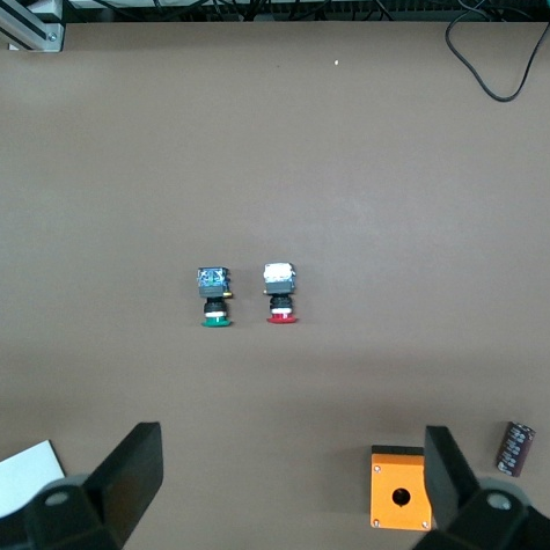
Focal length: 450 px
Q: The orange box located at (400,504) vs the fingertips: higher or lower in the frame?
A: The orange box located at (400,504) is lower in the frame.
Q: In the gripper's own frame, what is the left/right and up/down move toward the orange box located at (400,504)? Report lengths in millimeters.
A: Move 102 millimeters to the right and 260 millimeters down.
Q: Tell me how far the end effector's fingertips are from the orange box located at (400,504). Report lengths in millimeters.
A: I'd put it at 444 millimeters.
